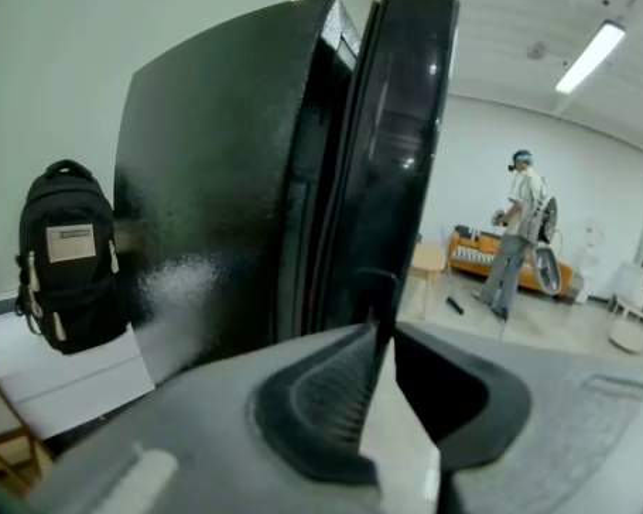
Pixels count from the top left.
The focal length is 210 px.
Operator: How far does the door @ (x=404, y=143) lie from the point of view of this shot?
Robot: Estimated at 8.5 cm.
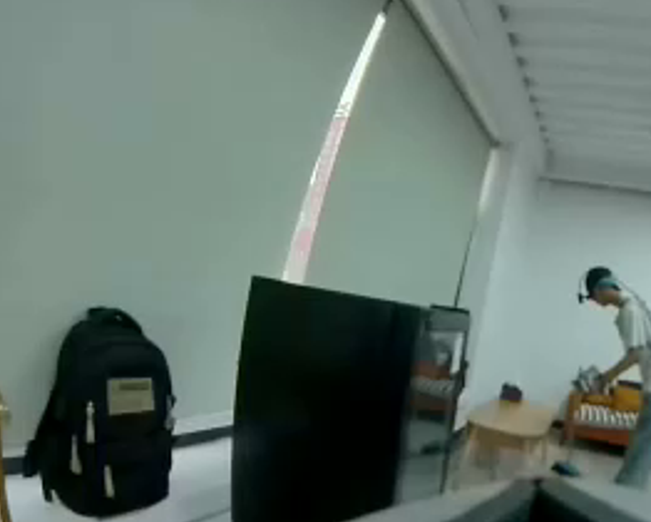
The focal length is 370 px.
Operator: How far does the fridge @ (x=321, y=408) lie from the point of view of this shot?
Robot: Estimated at 78.6 cm.
